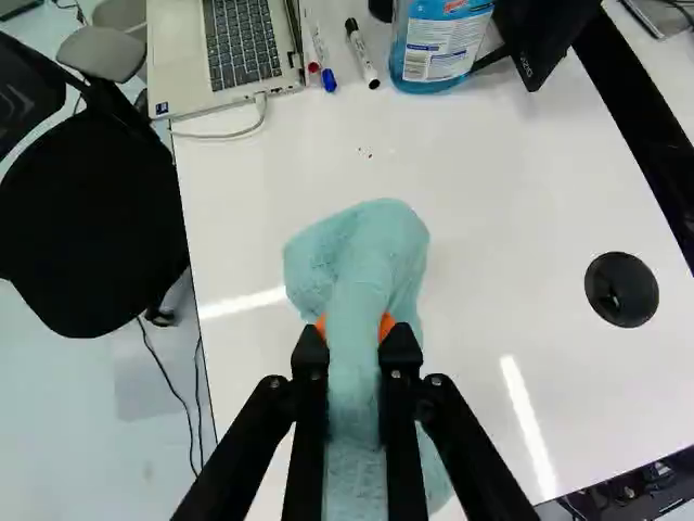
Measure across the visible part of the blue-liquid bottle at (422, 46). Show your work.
Physical span: about 10.4 cm
Opposite edges: (392, 46), (478, 46)
Span in pixels = 478 - 392 = 86 px
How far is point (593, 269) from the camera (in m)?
0.308
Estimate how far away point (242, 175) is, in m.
0.353
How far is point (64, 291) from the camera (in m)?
0.564
